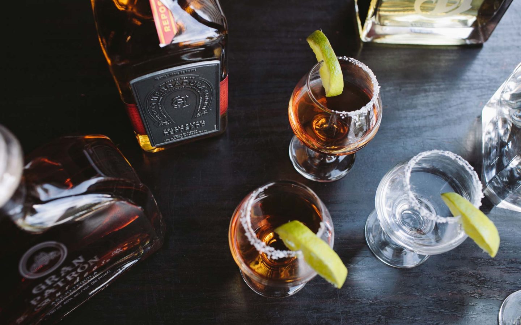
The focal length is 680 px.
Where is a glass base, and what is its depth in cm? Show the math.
Pixel: (319, 163)
Opposite edges: (289, 154), (348, 171)
Size in pixels = √((348 − 289)² + (171 − 154)²) = 61 px
Real size ≈ 5.1 cm
Depth = focal length × real size / size in pixels = 680 × 5.1 / 61 = 56.9 cm
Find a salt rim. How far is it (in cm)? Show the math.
Pixel: (254, 236)
Opposite edges: (242, 207), (293, 256)
Size in pixels = √((293 − 242)² + (256 − 207)²) = 71 px
Real size ≈ 4.8 cm
Depth = focal length × real size / size in pixels = 680 × 4.8 / 71 = 46.0 cm
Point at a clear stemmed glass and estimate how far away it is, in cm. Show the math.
Pixel: (333, 121)
Opposite edges: (306, 177), (360, 62)
Size in pixels = √((360 − 306)² + (177 − 62)²) = 127 px
Real size ≈ 9.9 cm
Depth = focal length × real size / size in pixels = 680 × 9.9 / 127 = 53.0 cm
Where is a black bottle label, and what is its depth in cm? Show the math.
Pixel: (179, 102)
Opposite edges: (143, 120), (219, 82)
Size in pixels = √((219 − 143)² + (120 − 82)²) = 85 px
Real size ≈ 6.5 cm
Depth = focal length × real size / size in pixels = 680 × 6.5 / 85 = 52.0 cm
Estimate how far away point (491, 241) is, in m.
0.45
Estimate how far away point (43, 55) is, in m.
0.58
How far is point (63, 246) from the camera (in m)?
0.46
